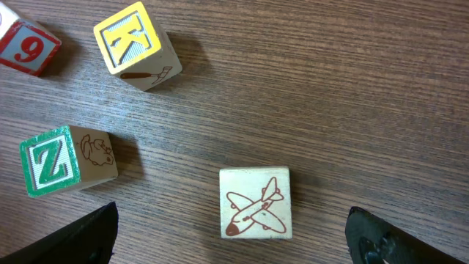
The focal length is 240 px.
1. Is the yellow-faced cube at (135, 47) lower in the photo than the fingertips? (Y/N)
N
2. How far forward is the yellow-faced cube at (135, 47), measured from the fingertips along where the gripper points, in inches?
2
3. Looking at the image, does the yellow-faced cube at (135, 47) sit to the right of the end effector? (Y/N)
N
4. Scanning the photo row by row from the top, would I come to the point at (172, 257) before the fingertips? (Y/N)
N
